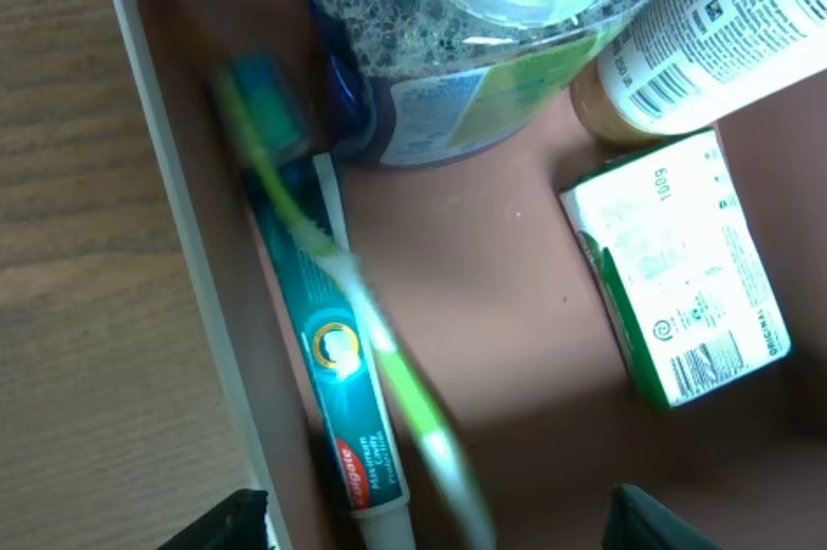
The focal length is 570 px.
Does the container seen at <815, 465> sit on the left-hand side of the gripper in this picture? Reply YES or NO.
NO

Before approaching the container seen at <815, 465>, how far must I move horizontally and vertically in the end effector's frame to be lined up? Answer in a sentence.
Move the gripper 14.0 centimetres to the right and 6.4 centimetres down.

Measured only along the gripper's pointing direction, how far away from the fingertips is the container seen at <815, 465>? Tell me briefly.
8.7 centimetres.

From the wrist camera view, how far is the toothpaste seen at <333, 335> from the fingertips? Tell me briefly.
Something like 10.9 centimetres.

